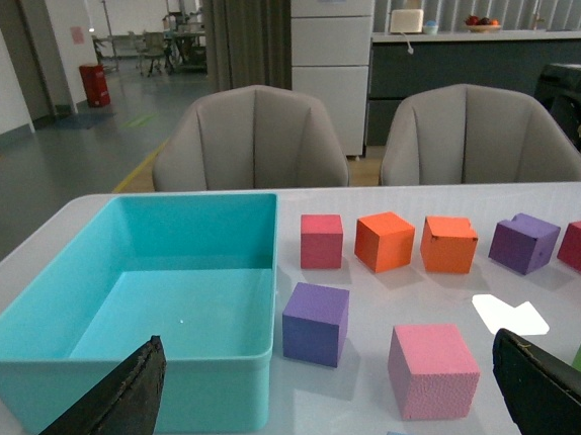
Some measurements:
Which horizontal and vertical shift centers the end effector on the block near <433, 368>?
12.0cm right; 18.8cm down.

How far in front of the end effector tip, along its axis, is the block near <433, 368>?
16.5cm.

